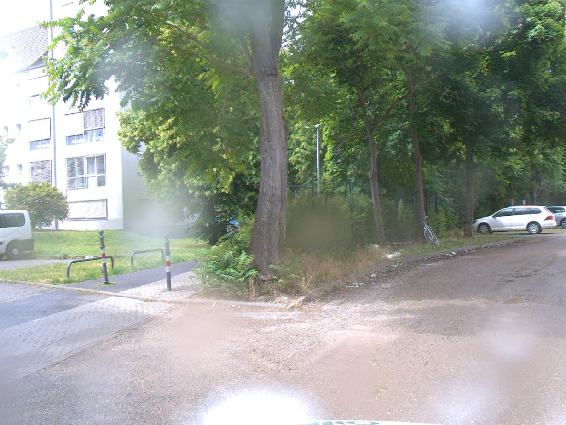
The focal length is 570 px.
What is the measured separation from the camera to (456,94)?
59.7ft

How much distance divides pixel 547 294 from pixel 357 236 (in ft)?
23.1

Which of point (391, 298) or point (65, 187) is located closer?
point (391, 298)

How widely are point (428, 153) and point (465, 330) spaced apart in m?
14.0

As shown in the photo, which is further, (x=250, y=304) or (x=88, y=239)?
(x=88, y=239)

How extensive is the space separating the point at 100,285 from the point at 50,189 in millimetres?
29106

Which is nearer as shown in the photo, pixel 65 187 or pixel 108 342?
pixel 108 342

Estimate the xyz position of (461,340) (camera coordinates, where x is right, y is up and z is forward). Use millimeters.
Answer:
(2066, -1411, 6555)

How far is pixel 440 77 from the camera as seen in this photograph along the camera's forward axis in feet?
61.7

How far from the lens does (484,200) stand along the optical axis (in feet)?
121

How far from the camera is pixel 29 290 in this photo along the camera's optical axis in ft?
39.2

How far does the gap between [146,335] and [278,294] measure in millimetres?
2500

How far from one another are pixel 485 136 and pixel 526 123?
4.84 metres

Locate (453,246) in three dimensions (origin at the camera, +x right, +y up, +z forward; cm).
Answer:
(543, -104, 1798)

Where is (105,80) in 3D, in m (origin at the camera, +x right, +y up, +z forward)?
(-2.93, 2.07, 9.54)

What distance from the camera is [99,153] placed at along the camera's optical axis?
40950 millimetres

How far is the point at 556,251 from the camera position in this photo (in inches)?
664

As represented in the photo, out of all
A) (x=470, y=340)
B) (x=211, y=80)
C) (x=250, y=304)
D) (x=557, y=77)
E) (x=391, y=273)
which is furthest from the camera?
(x=557, y=77)

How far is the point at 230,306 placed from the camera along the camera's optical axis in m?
8.89

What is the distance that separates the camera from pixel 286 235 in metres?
9.80

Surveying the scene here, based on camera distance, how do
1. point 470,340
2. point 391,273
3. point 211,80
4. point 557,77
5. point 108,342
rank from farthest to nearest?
point 557,77, point 391,273, point 211,80, point 108,342, point 470,340

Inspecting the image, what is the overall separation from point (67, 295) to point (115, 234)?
1045 inches

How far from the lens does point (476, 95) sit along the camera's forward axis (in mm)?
18299
